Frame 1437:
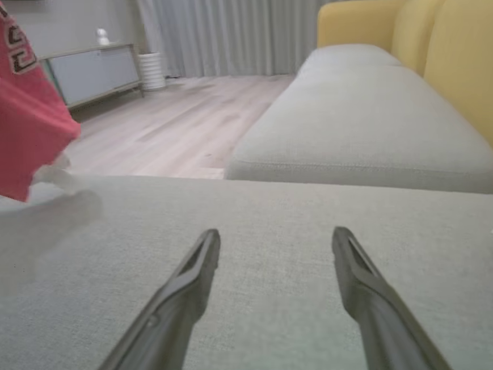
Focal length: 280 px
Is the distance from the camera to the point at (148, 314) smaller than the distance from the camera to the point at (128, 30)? Yep.
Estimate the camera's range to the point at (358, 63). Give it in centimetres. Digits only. 139.1
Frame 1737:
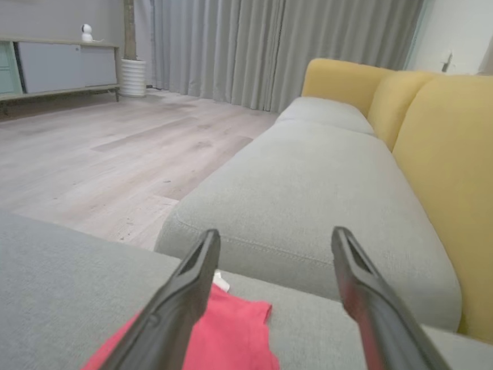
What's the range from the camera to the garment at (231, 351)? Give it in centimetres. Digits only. 21.1
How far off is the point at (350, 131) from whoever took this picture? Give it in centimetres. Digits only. 129.9
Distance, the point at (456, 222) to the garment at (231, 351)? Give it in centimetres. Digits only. 58.7
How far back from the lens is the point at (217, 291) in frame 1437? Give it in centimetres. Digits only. 22.6
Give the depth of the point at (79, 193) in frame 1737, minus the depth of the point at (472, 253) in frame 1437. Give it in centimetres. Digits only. 100.7
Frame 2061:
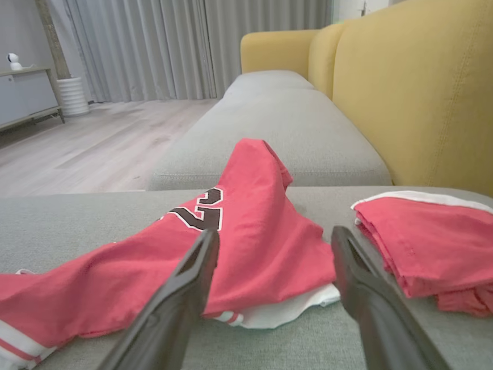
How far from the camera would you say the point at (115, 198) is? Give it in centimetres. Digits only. 44.0
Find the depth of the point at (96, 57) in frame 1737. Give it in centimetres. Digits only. 256.8
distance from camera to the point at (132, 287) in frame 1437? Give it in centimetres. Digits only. 24.3
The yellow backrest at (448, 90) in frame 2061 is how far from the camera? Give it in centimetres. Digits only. 47.6
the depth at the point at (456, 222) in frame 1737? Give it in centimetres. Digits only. 56.0
